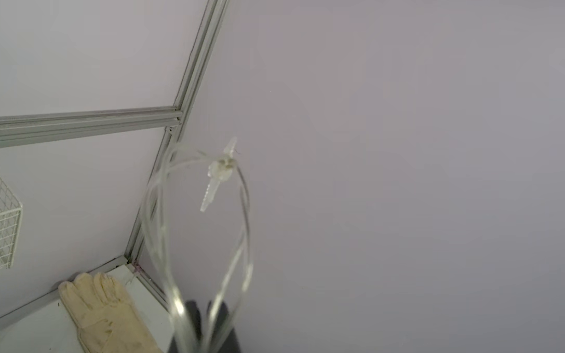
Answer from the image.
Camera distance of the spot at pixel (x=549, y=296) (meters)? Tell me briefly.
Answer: Along the camera's viewing axis, the spot at pixel (x=549, y=296) is 0.59 m out.
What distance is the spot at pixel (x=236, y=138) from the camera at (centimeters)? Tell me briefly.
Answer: Relative to the camera, the spot at pixel (x=236, y=138) sits at a depth of 73 cm.
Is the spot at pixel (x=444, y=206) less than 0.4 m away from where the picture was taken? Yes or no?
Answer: No
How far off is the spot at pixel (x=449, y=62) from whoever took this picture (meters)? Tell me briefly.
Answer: Seen from the camera, the spot at pixel (x=449, y=62) lies at a depth of 0.56 m.
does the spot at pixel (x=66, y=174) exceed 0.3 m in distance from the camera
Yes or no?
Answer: Yes
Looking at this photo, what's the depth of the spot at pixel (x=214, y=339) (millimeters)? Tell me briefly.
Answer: The distance from the camera to the spot at pixel (x=214, y=339) is 81 mm.
